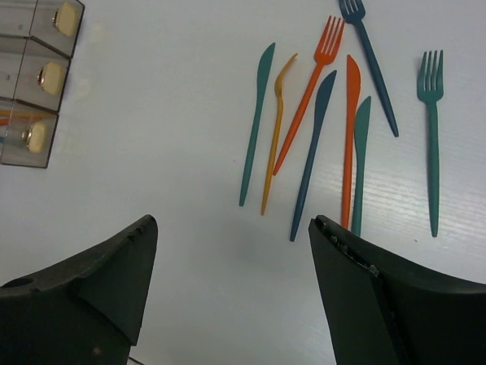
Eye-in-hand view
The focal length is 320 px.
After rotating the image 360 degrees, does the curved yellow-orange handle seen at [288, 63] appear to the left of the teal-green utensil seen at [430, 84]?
Yes.
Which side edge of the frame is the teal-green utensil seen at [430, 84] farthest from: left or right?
Left.
